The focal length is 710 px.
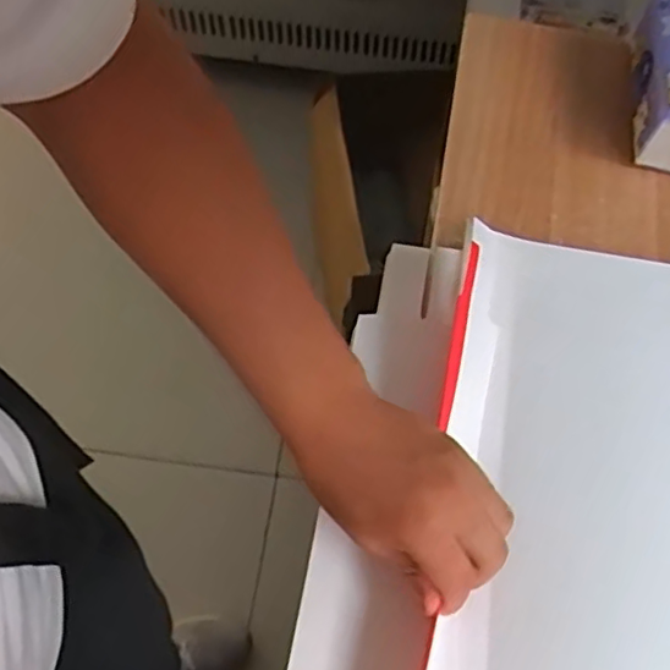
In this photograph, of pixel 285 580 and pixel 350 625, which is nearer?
pixel 350 625

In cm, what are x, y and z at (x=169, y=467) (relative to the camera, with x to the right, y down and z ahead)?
(-28.9, 23.3, 126.4)

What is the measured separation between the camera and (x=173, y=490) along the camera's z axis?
4.127 ft

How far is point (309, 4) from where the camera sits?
1.392 meters

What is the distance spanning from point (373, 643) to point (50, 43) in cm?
32.1

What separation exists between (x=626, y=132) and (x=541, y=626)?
40.9cm

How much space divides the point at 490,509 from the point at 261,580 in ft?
3.105

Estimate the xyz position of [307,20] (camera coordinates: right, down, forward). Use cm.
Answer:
(-5.2, -62.0, 142.9)

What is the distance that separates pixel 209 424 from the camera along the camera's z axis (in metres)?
1.285

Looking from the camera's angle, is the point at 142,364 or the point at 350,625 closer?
the point at 350,625

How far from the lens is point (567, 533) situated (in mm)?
573

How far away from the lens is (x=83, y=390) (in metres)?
1.278

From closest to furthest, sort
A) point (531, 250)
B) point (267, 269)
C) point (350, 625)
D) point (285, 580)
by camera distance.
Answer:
point (267, 269), point (350, 625), point (531, 250), point (285, 580)

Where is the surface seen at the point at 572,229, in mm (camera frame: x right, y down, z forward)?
(175, -78, 514)

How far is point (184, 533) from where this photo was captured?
4.082ft

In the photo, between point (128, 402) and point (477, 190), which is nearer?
point (477, 190)

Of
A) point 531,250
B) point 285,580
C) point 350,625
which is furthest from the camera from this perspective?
point 285,580

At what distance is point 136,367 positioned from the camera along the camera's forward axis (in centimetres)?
129.7

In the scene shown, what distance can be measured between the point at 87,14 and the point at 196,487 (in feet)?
3.543

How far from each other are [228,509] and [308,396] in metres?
0.967

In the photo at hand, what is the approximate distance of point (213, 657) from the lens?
1067mm

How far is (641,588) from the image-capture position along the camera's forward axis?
1.795 feet

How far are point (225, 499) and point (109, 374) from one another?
11.92 inches
